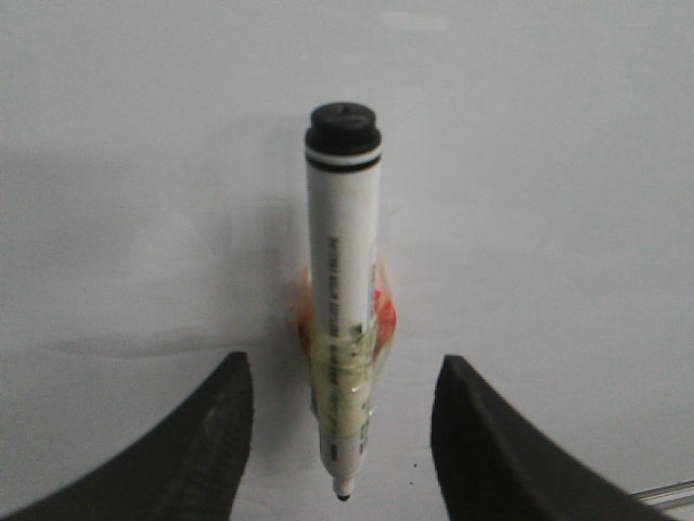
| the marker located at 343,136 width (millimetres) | 15 |
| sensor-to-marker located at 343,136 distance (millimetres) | 106 |
